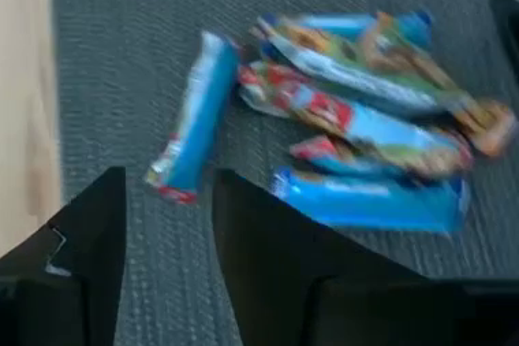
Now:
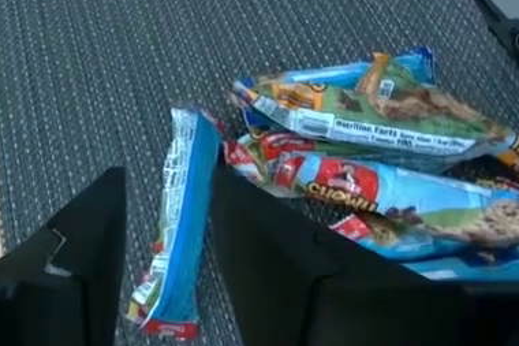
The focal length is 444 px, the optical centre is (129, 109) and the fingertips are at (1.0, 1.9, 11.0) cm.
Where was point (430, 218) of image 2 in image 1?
[382, 148]
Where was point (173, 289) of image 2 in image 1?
[183, 166]
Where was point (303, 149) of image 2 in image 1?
[301, 81]
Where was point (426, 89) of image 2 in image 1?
[413, 50]
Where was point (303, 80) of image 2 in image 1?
[315, 26]
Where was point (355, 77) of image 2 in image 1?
[359, 30]
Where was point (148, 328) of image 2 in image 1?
[160, 191]
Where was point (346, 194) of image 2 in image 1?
[325, 121]
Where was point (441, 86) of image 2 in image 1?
[430, 48]
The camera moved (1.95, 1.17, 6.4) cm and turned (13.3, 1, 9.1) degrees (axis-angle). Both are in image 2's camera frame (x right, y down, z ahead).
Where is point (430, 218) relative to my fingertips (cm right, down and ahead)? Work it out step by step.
In image 1: (382, 148)
Lens distortion: small
Without the rotation = (382, 148) rotated by (-13.3, -1, -9.1) degrees = (392, 212)
Parallax in x = 392 − 430 = -38 px
Pixels from centre = 392 − 129 = 263 px
Depth = (focal length × move right − pixels from centre × move ahead) / parallax = (444 × 1.95 − 263 × 6.4) / (-38) = (865.8 − 1683.2) / (-38) = -817.4 / (-38) = 21.5 cm
Right of the camera ≈ 14.8 cm
Down from the camera ≈ 5.3 cm
Offset = (right, down, depth) − fingertips = (14.8, 5.3, 21.5) − (1.0, 1.9, 11.0) = (13.8, 3.4, 10.5) cm
Between the fingers? no
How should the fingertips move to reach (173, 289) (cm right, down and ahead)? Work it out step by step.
In image 1: (183, 166)
Lens distortion: small
Without the rotation = (183, 166) rotated by (-13.3, -1, -9.1) degrees = (195, 266)
Parallax in y = 266 − 289 = -23 px
Pixels from centre = 266 − 109 = 157 px
Depth = (focal length × move down − pixels from centre × move ahead) / parallax = (444 × 1.17 − 157 × 6.4) / (-23) = (519.48 − 1004.8) / (-23) = -485.32 / (-23) = 21.1 cm
Right of the camera = (x − centre x) × depth / focal length = (173 − 129) × 21.1 / 444 = 2.1 cm
Down from the camera = (y − centre y) × depth / focal length = (289 − 109) × 21.1 / 444 = 8.6 cm
Offset = (right, down, depth) − fingertips = (2.1, 8.6, 21.1) − (1.0, 1.9, 11.0) = (1.1, 6.7, 10.1) cm
Between the fingers? no
